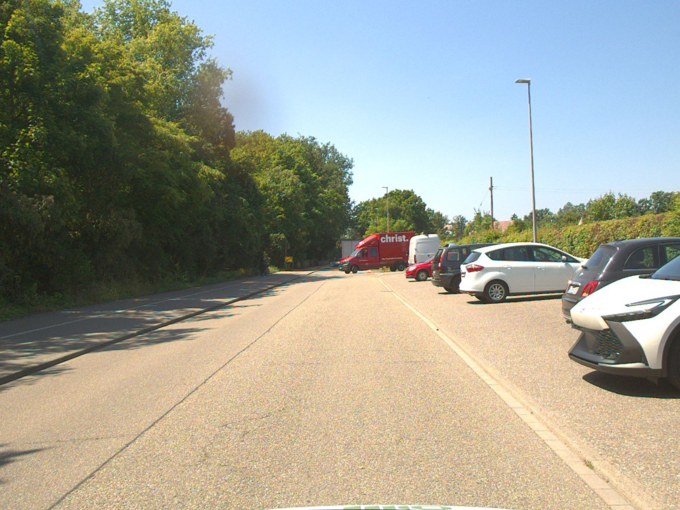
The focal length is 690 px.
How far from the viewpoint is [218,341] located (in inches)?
507

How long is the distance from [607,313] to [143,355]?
7.56 m

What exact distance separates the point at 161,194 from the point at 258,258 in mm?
33726

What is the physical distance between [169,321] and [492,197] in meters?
51.7

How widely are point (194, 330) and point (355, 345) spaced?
5.47 m

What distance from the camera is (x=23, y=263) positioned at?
2411 centimetres

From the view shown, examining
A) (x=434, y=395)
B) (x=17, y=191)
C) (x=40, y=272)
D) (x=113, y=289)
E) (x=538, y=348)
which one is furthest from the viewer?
(x=113, y=289)

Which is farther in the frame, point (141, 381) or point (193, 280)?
point (193, 280)

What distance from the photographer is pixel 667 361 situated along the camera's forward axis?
6.70 meters

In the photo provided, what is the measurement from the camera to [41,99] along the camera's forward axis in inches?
920

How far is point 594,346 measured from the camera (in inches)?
308

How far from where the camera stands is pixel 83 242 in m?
28.1

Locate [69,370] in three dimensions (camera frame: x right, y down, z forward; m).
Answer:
(-4.09, 1.66, 10.51)

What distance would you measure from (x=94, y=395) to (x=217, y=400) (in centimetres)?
190

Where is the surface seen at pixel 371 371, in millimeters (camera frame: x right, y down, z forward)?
(405, 1442, 8929)

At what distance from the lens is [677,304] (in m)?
6.77

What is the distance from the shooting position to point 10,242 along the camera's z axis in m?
22.9

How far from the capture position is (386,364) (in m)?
9.58

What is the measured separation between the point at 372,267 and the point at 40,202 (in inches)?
1625

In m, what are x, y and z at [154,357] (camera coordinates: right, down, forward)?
(-2.96, 1.57, 11.09)

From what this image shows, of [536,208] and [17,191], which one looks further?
[536,208]

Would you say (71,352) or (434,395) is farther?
(71,352)

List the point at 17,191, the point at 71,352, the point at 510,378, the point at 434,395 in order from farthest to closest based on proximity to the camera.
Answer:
1. the point at 17,191
2. the point at 71,352
3. the point at 510,378
4. the point at 434,395
